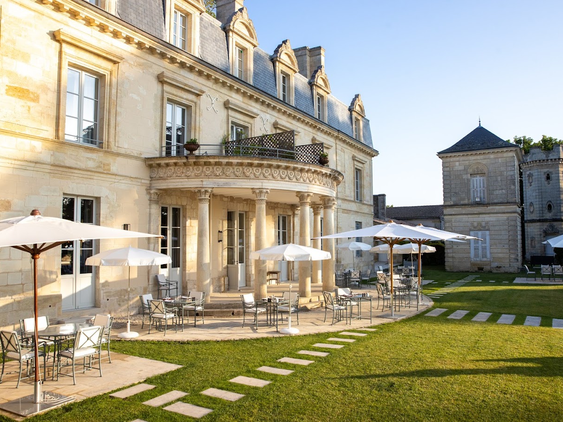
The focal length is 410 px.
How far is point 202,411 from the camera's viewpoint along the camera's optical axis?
199 inches

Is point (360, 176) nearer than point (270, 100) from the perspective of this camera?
No

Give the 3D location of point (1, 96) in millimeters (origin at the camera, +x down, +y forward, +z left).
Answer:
(-2483, 9107, 6076)

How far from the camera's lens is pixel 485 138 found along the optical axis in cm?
2828

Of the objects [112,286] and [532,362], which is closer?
[532,362]

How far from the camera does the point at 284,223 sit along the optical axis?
1913 cm

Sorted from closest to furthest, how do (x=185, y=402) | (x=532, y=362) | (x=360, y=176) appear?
(x=185, y=402)
(x=532, y=362)
(x=360, y=176)

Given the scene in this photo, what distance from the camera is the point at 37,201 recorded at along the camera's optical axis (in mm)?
9689

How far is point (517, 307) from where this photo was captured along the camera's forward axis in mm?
12938

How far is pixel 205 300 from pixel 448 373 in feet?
24.5

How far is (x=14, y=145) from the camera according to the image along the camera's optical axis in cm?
933

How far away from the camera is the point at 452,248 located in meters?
28.6

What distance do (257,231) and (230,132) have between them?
15.3ft

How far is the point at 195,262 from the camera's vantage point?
45.9ft

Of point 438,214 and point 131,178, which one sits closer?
point 131,178

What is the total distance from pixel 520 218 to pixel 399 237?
22.4 meters

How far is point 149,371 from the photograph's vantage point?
6.77 m

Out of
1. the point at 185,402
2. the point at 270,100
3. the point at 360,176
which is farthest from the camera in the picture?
the point at 360,176

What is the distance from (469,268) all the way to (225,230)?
1980cm

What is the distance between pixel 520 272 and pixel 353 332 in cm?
2239

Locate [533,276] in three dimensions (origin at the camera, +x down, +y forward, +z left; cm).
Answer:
(386, 2367, -1474)

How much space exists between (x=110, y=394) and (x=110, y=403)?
371 mm

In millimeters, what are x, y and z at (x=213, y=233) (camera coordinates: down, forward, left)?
(800, 14952, 2461)
